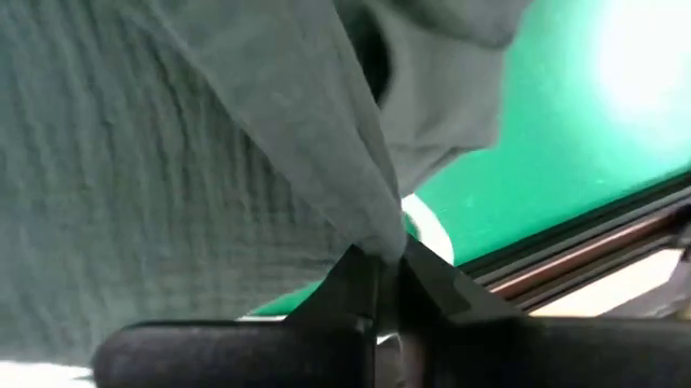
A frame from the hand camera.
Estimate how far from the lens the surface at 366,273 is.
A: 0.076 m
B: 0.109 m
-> A
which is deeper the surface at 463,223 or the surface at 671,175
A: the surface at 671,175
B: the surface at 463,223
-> A
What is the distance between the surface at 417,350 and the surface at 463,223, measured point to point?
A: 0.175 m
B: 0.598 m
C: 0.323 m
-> A
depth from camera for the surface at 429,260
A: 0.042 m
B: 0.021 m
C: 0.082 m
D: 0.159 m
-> C
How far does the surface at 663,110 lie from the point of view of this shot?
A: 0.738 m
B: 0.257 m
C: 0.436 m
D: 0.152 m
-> B
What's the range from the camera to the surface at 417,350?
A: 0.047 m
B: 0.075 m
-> B
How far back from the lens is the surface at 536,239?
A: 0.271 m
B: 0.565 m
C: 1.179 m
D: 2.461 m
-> A
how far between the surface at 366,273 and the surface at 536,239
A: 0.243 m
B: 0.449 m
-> A
